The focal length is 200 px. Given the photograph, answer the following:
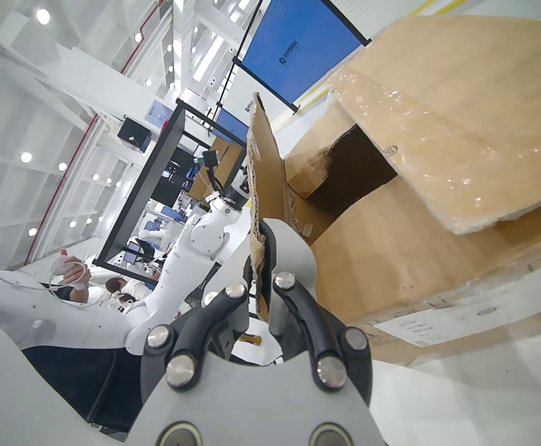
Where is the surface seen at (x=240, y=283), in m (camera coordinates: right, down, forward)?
(-0.010, 0.024, 0.087)

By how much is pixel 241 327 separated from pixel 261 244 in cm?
4.0

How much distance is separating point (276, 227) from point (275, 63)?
3001 millimetres

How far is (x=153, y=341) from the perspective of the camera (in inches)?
2.65

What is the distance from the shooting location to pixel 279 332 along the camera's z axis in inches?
3.66

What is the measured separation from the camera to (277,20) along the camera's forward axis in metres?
1.839

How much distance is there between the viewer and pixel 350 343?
0.065 meters

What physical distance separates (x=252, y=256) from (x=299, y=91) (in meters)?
3.191

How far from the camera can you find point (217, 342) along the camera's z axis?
2.97 inches

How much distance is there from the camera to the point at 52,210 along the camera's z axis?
4.067 m

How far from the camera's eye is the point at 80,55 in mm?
2698

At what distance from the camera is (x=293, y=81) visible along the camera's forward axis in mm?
2515

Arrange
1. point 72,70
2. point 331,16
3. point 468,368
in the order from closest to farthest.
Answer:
point 468,368 → point 331,16 → point 72,70

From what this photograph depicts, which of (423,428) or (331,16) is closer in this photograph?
(423,428)

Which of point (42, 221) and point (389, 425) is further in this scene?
point (42, 221)

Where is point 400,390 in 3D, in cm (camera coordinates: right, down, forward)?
(15.7, 18.5, 22.1)

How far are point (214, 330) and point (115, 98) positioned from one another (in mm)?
4195
